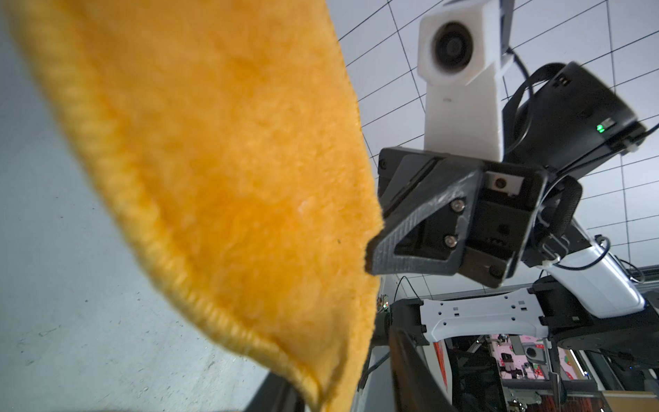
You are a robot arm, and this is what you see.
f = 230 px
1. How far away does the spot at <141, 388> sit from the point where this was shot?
Looks like 216 mm.
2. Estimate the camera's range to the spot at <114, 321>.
Looks like 213 mm.
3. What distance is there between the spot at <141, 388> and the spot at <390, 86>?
Roughly 636 mm.
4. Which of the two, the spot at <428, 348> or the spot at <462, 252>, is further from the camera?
The spot at <428, 348>, by depth.
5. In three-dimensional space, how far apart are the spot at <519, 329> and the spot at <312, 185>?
My estimate is 502 mm.
